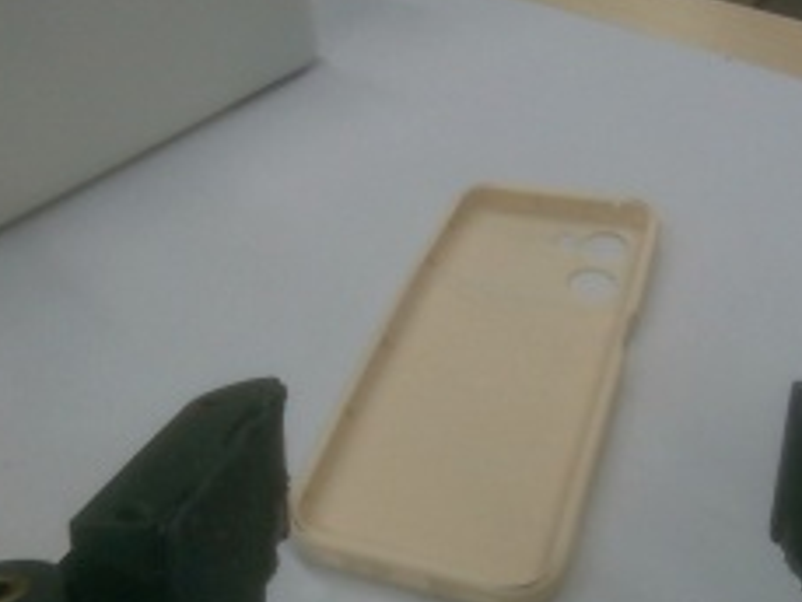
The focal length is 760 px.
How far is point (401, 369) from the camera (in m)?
0.261
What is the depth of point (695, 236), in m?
0.290
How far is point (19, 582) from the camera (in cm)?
6.5
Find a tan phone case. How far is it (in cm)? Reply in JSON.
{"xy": [488, 393], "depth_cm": 25.0}
